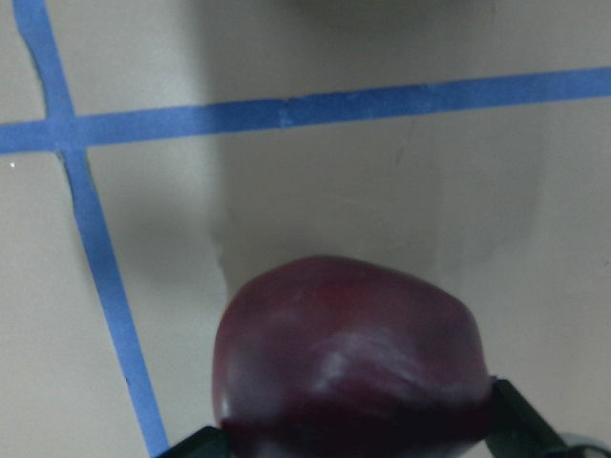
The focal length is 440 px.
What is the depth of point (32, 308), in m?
0.165
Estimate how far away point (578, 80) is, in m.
0.151
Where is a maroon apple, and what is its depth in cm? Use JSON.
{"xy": [347, 358], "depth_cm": 12.9}
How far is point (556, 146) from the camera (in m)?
0.160
